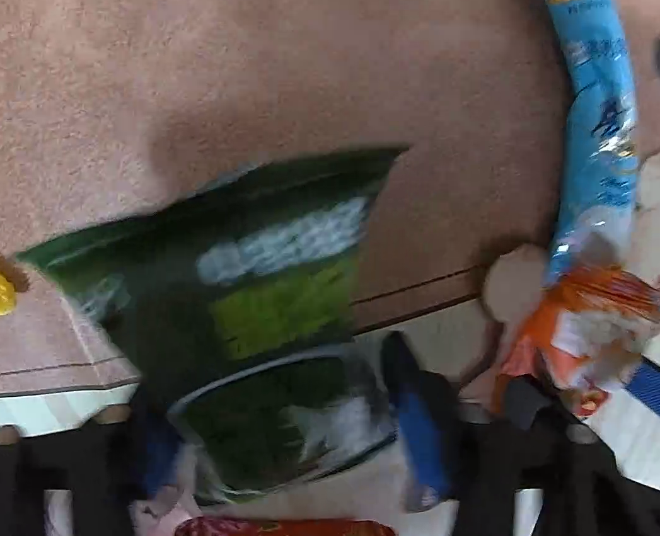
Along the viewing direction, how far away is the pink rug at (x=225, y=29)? Approximately 2.7 in
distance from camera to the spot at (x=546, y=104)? Approximately 3.3 in
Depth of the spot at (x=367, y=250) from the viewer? Approximately 3.6 in
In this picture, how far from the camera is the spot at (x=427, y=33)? Approximately 2.9 in
